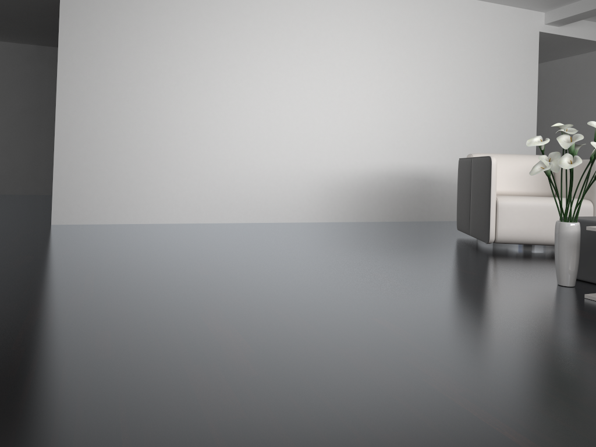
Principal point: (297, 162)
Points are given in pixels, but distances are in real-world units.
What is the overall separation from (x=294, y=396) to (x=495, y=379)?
53cm

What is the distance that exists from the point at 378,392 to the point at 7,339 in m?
1.08

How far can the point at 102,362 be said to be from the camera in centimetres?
136

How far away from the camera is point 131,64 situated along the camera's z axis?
175 inches

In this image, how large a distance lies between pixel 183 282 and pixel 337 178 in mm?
3024

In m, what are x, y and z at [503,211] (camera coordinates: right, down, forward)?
(1.41, 0.34, 3.52)

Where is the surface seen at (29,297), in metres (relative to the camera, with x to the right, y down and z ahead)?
(-1.03, 0.52, 1.98)

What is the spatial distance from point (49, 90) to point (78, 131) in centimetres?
412

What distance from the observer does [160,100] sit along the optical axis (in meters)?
4.53

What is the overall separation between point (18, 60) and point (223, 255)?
6.32m

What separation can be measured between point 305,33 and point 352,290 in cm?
332

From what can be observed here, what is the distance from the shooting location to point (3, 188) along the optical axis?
7.59 meters

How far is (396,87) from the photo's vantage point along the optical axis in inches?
213

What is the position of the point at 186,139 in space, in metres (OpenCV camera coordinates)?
(-1.00, -0.20, 4.61)

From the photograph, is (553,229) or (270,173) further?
(270,173)

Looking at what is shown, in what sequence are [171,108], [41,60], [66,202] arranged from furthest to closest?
1. [41,60]
2. [171,108]
3. [66,202]

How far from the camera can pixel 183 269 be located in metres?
2.58

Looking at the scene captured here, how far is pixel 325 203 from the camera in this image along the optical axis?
5.11 meters

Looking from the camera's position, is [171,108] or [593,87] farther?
[593,87]

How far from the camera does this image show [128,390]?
1.19 m

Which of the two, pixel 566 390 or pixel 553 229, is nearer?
pixel 566 390

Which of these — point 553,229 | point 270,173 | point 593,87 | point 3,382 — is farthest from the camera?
point 593,87

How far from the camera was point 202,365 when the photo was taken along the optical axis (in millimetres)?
1354
